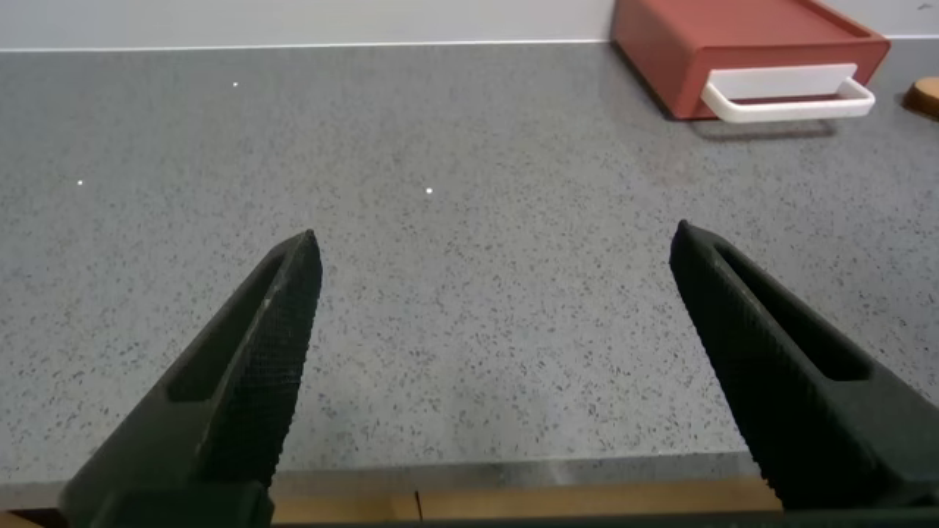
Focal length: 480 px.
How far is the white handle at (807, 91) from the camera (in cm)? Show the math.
Real size ≈ 15.6 cm
Endpoints: (701, 97), (867, 89)
Size in pixels = √((867 - 701)² + (97 - 89)²) = 166 px
Depth = focal length · real size / size in pixels = 480 · 15.6 / 166 = 45.1 cm
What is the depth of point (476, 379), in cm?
28.8
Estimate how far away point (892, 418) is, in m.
0.068
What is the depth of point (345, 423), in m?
0.268
